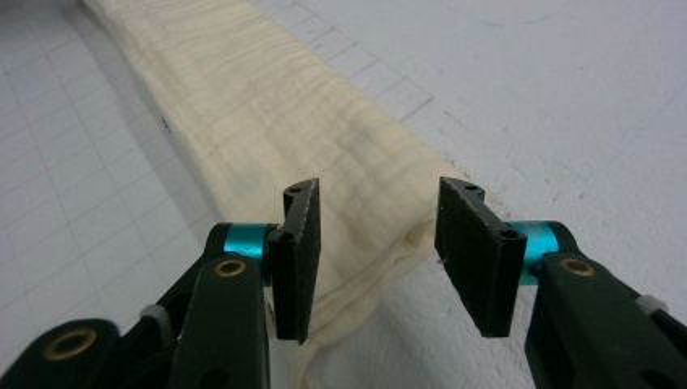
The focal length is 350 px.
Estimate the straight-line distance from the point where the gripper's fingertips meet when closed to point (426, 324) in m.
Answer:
0.044

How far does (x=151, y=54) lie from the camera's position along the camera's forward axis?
19.4 centimetres

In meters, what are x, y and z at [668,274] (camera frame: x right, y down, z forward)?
(0.112, 0.028, 0.120)

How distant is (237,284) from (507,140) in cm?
13.6

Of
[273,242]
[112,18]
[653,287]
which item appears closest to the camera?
[273,242]

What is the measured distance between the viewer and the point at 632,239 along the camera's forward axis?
12.8cm

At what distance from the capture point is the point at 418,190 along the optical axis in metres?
0.112

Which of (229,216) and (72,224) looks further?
(72,224)

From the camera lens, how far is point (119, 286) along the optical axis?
0.138 metres

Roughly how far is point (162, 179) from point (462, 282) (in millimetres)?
140

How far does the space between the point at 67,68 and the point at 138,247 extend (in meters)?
0.146

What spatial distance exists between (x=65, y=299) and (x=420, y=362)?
13.8 centimetres

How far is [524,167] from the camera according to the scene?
0.147 metres

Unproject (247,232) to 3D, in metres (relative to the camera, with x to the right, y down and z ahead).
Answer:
(-0.021, 0.008, 0.076)

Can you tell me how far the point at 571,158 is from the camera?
0.147m

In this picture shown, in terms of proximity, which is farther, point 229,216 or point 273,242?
point 229,216

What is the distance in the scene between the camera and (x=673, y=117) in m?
0.152

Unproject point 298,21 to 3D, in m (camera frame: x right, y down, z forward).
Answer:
(-0.027, -0.105, 0.213)

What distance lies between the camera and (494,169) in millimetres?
148

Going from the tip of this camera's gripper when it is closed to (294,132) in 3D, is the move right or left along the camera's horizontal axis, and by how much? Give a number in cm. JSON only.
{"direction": "left", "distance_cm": 2.9}

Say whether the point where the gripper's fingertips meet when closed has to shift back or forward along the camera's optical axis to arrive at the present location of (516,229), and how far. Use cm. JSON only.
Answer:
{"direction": "back", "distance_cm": 4.3}

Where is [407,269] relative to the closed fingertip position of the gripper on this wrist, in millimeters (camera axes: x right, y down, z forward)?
(14, 20, 13)

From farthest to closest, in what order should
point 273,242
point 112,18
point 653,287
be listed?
1. point 112,18
2. point 653,287
3. point 273,242

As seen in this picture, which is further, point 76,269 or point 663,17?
point 663,17

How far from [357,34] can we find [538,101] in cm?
10.3

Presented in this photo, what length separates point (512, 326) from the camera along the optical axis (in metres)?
0.117

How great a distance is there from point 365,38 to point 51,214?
0.180 meters
